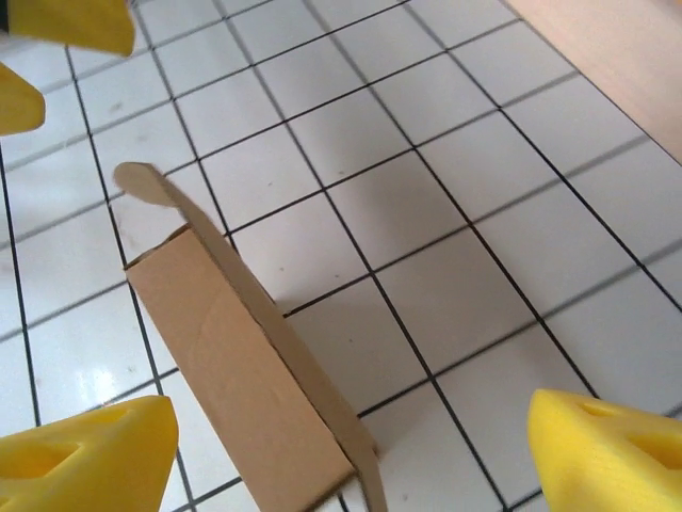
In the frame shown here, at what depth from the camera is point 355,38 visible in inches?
19.36

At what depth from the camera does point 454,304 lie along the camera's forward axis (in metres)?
0.349

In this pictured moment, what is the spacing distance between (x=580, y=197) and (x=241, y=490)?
0.374 m

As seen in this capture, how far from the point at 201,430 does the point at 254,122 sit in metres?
0.309

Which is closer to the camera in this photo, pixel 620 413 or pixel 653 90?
pixel 620 413

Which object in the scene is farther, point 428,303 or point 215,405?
point 428,303

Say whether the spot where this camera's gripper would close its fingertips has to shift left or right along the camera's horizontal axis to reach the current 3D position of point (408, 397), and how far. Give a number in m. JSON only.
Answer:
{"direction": "right", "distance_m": 0.050}

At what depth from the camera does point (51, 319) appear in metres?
0.377

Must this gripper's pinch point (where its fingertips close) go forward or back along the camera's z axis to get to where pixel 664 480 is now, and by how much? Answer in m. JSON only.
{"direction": "back", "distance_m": 0.036}

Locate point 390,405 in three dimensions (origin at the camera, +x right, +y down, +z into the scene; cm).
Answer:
(3.8, 11.1, 32.1)

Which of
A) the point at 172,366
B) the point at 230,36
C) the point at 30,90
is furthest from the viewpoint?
the point at 230,36

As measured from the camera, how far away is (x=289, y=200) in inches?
16.05

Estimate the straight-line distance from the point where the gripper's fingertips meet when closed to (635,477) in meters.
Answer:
0.052

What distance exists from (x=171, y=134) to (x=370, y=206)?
0.238m

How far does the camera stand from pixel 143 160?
1.462 ft

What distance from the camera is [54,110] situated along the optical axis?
49.2cm

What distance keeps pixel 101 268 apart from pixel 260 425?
0.964 feet

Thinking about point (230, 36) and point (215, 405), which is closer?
point (215, 405)

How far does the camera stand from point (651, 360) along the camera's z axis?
31.6 cm

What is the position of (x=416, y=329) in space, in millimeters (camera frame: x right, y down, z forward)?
(61, 56, 343)

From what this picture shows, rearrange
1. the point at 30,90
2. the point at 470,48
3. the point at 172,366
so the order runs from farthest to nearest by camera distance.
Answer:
the point at 470,48 → the point at 172,366 → the point at 30,90

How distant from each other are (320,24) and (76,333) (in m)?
0.433

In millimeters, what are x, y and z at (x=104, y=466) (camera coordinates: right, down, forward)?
(-39, 34, 68)

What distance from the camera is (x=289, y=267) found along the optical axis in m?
0.378

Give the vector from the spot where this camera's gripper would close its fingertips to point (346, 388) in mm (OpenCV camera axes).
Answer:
(3, 66, 236)

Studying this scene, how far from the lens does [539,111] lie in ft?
1.383

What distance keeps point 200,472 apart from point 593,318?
1.071 ft
